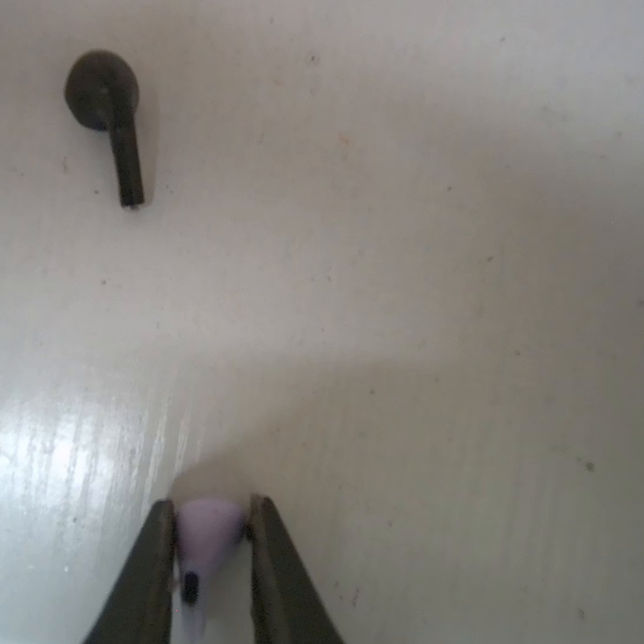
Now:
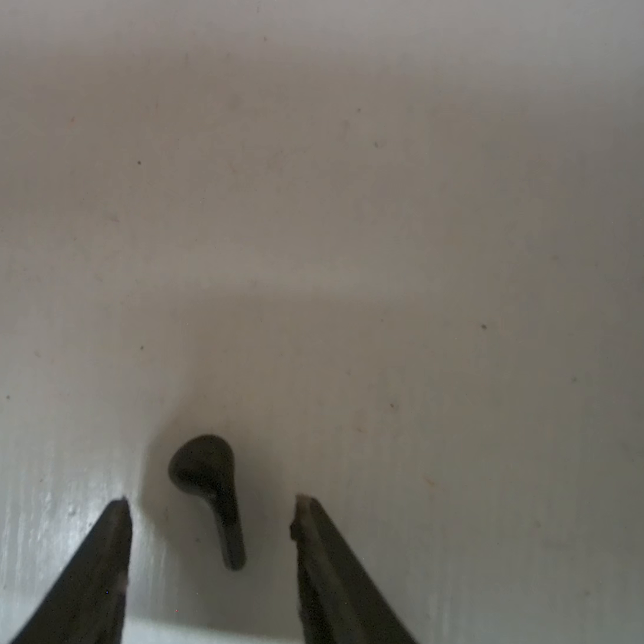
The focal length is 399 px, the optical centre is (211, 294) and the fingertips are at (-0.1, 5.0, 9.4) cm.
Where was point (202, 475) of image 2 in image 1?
[104, 95]
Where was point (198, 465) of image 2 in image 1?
[99, 82]
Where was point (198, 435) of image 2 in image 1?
[97, 48]
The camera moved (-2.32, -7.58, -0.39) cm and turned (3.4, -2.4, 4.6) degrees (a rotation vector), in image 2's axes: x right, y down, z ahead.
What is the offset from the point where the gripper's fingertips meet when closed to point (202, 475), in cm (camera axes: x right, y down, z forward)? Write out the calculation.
Match in image 1: (104, 95)
Lens distortion: small
Corrected for the turn = (104, 95) rotated by (-3.4, 2.4, -4.6) degrees = (110, 134)
Parallax in y = 134 - 475 = -341 px
Pixels from centre = 134 - 294 = -160 px
Depth = (focal length * move down - pixels from centre * move ahead) / parallax = (399 * (-7.58) - (-160) * (-0.39)) / (-341) = (-3024.42 - 62.4) / (-341) = -3086.82 / (-341) = 9.1 cm
Right of the camera ~ -0.2 cm
Down from the camera ~ 3.8 cm
From the fingertips = (right, down, depth) - fingertips = (-0.2, 3.8, 9.1) - (-0.1, 5.0, 9.4) = (-0.1, -1.2, -0.3) cm
Between the fingers? maybe
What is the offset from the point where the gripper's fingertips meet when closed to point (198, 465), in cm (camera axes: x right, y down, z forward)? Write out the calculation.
Match in image 1: (99, 82)
Lens distortion: small
Corrected for the turn = (99, 82) rotated by (-3.4, 2.4, -4.6) degrees = (105, 122)
Parallax in y = 122 - 465 = -343 px
Pixels from centre = 122 - 294 = -172 px
Depth = (focal length * move down - pixels from centre * move ahead) / parallax = (399 * (-7.58) - (-172) * (-0.39)) / (-343) = (-3024.42 - 67.08) / (-343) = -3091.5 / (-343) = 9.0 cm
Right of the camera ~ -0.3 cm
Down from the camera ~ 3.6 cm
From the fingertips = (right, down, depth) - fingertips = (-0.3, 3.6, 9.0) - (-0.1, 5.0, 9.4) = (-0.2, -1.4, -0.4) cm
Between the fingers? maybe
